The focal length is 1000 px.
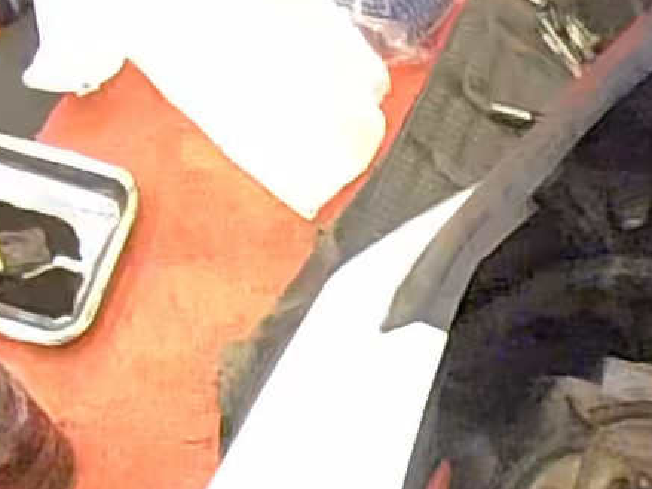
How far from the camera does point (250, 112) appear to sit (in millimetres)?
1093

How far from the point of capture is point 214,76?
110.0 centimetres

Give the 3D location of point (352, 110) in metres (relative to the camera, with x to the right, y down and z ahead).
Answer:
(0.029, -0.144, 1.077)

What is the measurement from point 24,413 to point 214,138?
16.45 inches

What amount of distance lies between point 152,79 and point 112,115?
10.1 centimetres

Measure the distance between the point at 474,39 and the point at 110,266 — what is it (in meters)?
0.426

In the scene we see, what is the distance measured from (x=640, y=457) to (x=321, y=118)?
66.3 centimetres

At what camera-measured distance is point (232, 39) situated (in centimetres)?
110.6

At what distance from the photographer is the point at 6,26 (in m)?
1.118

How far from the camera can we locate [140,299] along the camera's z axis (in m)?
0.984

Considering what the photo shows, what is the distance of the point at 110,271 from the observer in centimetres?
98.8

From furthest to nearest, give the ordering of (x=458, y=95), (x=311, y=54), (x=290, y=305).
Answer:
(x=311, y=54), (x=290, y=305), (x=458, y=95)

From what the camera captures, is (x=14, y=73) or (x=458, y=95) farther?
(x=14, y=73)

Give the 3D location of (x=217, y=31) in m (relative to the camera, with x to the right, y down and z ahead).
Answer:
(-0.120, -0.236, 1.110)

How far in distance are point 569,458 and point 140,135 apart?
0.663 meters

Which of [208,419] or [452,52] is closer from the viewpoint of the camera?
[452,52]

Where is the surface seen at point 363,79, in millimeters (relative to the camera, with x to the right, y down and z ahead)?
(40, -178, 1079)

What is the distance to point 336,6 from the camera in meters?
1.091

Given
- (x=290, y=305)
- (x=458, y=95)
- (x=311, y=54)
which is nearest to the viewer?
(x=458, y=95)

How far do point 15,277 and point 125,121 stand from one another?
190 millimetres

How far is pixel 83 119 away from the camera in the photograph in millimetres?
1021

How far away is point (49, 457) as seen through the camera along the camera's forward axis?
0.829 meters

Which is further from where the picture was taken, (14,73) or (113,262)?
(14,73)
